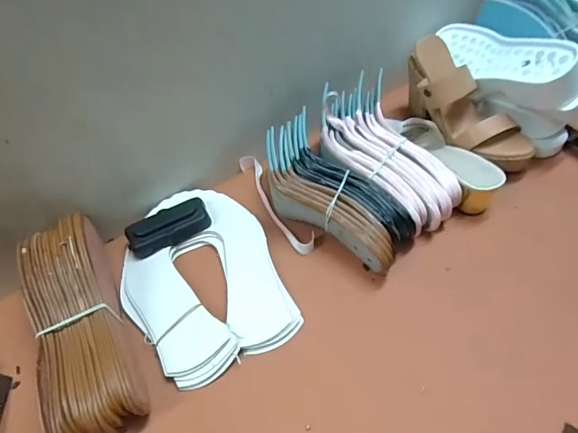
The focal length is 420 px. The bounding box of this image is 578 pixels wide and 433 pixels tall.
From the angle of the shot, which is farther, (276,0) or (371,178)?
(276,0)

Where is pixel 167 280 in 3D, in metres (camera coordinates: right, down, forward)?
(-0.148, 0.078, 0.511)

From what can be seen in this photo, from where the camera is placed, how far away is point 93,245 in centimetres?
49.3

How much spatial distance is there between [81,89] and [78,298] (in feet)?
0.75

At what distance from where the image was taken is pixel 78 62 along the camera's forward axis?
449mm

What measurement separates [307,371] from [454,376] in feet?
0.52

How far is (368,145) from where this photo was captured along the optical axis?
547 mm

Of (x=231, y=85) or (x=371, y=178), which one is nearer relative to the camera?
(x=371, y=178)

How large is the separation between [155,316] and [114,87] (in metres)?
0.27

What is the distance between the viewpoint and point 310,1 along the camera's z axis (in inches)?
25.96

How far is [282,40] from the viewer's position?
679mm

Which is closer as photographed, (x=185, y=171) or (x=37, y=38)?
(x=37, y=38)

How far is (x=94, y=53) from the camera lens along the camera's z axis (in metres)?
0.46

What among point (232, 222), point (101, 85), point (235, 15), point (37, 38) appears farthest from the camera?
point (235, 15)

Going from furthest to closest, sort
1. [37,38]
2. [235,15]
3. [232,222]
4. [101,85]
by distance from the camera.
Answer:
1. [235,15]
2. [232,222]
3. [101,85]
4. [37,38]

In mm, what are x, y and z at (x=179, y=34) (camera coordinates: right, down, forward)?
(-136, -226, 520)

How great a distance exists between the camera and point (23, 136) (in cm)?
43.5

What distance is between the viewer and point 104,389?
39.7cm

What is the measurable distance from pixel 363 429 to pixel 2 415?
14.69 inches

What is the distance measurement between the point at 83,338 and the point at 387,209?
0.36 metres

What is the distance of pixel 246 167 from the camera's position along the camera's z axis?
24.92 inches

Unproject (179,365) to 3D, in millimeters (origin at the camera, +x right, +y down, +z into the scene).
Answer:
(-117, 160, 447)

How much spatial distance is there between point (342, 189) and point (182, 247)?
0.22m
